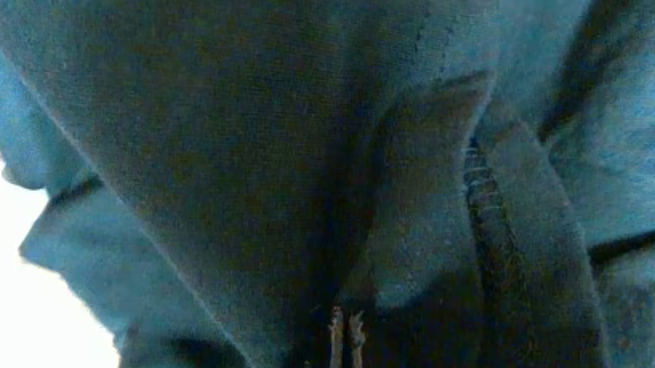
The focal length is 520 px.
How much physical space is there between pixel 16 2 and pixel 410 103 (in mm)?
105

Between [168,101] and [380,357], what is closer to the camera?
[380,357]

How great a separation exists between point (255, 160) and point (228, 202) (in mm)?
12

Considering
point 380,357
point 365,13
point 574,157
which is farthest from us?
point 574,157

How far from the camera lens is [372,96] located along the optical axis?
0.135 m

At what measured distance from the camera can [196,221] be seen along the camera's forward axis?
0.129 meters

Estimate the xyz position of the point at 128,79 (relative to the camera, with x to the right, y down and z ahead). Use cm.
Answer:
(-4.9, -2.6, 13.0)

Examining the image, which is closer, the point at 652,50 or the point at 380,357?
the point at 380,357

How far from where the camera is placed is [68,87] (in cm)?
13.0

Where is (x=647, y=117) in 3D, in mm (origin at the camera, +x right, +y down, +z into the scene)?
(91, -19, 142)

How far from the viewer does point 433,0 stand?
12.8 centimetres

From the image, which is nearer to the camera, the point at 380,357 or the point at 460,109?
the point at 380,357

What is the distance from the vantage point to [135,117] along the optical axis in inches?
5.09

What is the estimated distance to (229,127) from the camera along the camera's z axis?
13.2 cm

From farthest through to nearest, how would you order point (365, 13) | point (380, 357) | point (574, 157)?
point (574, 157)
point (365, 13)
point (380, 357)

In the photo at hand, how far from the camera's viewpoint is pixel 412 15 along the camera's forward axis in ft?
0.424

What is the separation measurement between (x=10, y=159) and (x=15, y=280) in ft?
0.247

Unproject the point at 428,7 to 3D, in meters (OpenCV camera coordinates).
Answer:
(0.026, -0.045, 0.128)

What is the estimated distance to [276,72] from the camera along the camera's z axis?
13.2 cm

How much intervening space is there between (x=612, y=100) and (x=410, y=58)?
0.060 m

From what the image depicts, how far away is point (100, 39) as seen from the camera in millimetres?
130

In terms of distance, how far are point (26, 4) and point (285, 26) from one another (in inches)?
2.64

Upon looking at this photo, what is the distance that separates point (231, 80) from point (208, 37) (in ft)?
0.041
